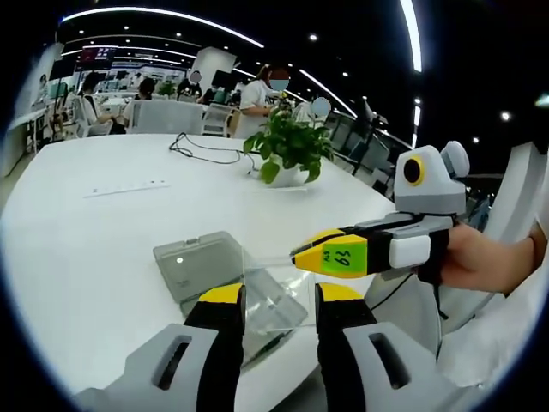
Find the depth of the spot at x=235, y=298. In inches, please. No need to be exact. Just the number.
3
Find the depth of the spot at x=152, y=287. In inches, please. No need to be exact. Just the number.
9
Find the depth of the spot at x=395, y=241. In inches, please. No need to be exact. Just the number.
4
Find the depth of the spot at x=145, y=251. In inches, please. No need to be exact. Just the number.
10
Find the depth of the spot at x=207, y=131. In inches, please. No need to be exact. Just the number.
98
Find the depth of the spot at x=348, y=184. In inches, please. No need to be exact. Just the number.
50
